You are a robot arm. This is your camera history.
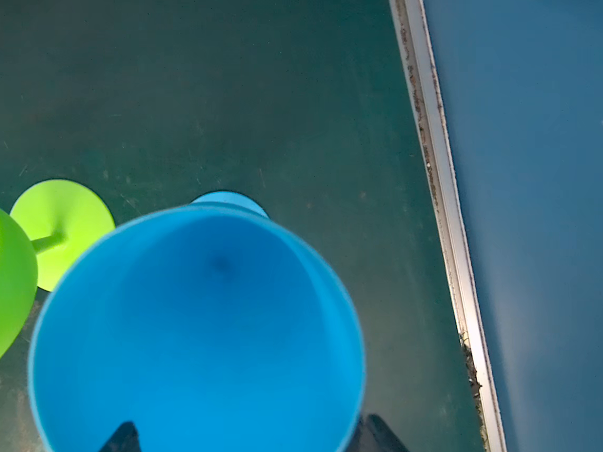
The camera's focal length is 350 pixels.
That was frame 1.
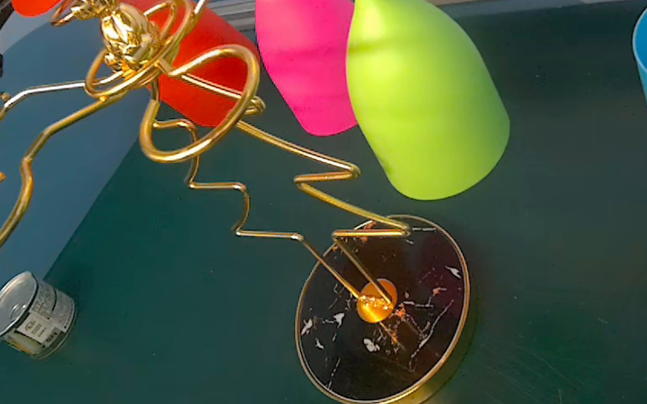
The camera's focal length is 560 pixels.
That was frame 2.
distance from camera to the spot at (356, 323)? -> I'd estimate 0.467 meters.
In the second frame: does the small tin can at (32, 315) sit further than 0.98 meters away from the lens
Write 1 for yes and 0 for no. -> 0
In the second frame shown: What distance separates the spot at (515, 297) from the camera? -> 0.427 meters, roughly.
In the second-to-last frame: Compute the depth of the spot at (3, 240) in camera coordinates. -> About 0.115 meters.
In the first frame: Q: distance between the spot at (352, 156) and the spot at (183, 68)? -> About 0.126 meters.
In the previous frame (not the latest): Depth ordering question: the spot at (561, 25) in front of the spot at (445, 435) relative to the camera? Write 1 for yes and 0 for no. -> 1
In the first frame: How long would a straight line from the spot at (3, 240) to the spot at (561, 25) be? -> It's about 0.277 meters.
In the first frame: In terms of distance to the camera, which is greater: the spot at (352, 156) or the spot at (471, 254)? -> The spot at (471, 254) is further.
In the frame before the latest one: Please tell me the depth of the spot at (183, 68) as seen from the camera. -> About 0.225 meters from the camera.
